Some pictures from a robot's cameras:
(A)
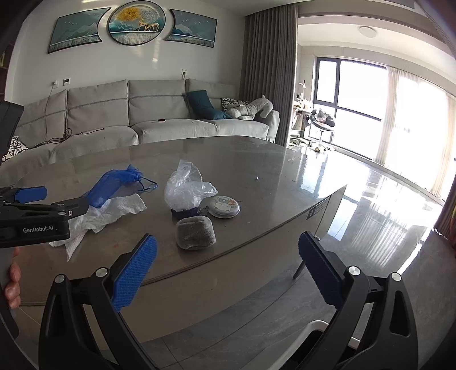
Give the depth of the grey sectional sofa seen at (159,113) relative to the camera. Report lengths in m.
1.694
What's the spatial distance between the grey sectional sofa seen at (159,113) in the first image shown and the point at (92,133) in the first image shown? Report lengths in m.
0.840
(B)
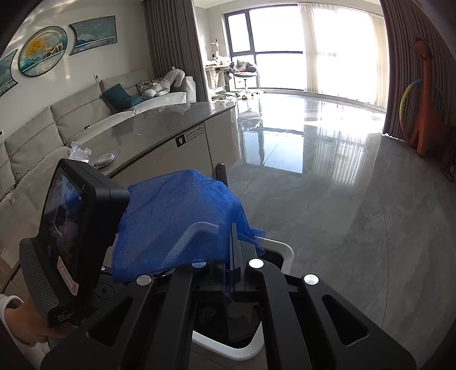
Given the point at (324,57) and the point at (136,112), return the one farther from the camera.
point at (324,57)
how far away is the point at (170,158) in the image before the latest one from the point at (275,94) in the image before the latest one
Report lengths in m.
2.139
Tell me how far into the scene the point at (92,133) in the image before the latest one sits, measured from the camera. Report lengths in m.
1.022
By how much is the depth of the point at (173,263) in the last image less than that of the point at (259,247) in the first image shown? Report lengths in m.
0.204
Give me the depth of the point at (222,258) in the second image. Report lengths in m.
0.085
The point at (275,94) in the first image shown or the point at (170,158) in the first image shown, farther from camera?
point at (275,94) in the first image shown
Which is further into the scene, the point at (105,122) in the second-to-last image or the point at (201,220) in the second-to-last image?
point at (105,122) in the second-to-last image
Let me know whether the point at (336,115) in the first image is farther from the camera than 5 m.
nope
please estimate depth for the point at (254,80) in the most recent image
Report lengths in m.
3.401
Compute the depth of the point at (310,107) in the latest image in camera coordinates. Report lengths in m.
2.139
